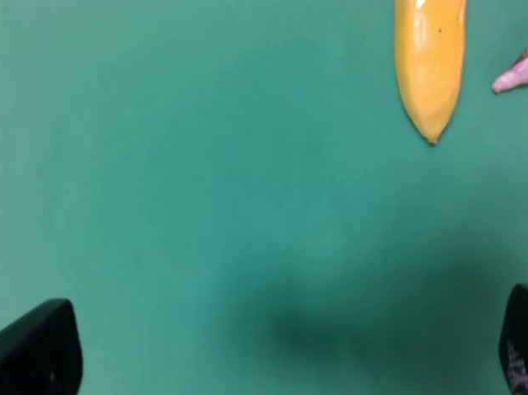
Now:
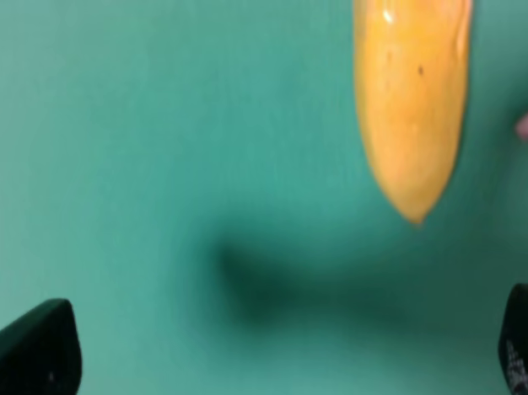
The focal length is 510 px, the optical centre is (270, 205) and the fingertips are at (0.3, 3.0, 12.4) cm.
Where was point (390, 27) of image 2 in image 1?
[421, 5]
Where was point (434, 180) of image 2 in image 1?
[447, 106]
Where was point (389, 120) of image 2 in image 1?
[420, 62]
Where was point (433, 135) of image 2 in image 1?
[447, 72]
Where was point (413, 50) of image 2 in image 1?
[435, 18]
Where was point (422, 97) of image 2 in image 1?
[441, 47]
